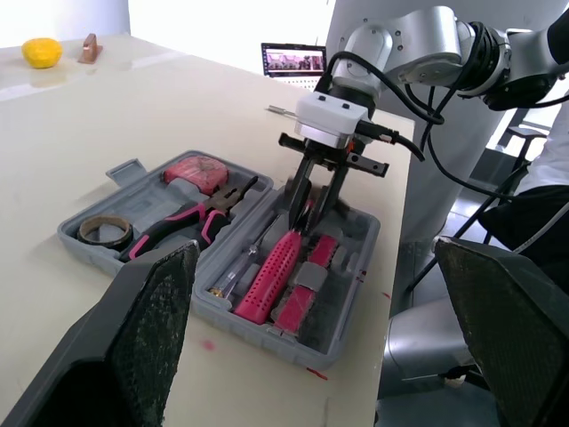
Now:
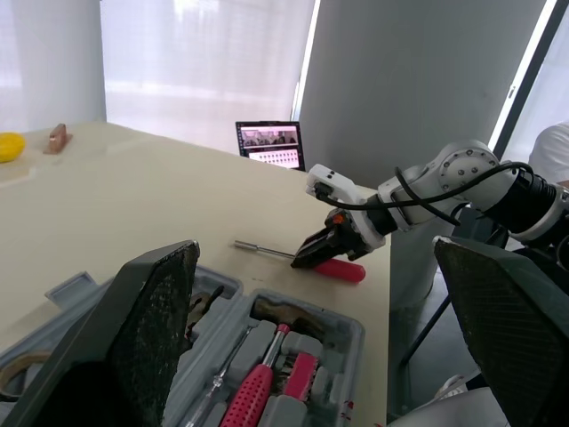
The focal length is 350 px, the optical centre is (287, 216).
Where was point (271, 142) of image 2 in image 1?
[296, 67]
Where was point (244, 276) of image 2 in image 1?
[274, 174]
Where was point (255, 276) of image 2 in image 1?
[283, 178]
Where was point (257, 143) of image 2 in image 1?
[282, 67]
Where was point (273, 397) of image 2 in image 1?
[299, 263]
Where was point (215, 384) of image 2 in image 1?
[251, 251]
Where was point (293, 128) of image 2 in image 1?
[319, 53]
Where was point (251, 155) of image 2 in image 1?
[275, 78]
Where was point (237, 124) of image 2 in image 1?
[263, 45]
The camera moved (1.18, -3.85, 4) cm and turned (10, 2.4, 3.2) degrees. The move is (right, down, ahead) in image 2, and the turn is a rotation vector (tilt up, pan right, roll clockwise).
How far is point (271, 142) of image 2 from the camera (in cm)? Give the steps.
Same point in image 1: (296, 67)
Lens distortion: small
Corrected for the turn = (296, 67) rotated by (-10, -2.4, -3.2) degrees = (275, 135)
Parallax in y = 135 - 142 = -7 px, too small to triangulate
Depth by eye ≈ 114.4 cm
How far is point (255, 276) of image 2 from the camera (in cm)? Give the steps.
Same point in image 1: (283, 178)
Lens distortion: small
Corrected for the turn = (283, 178) rotated by (-10, -2.4, -3.2) degrees = (268, 240)
Parallax in y = 240 - 276 = -36 px
Pixels from centre = 240 - 216 = 24 px
Depth = (focal length × move down - pixels from centre × move ahead) / parallax = (350 × (-3.85) - 24 × 4) / (-36) = (-1347.5 - 96) / (-36) = -1443.5 / (-36) = 40.1 cm
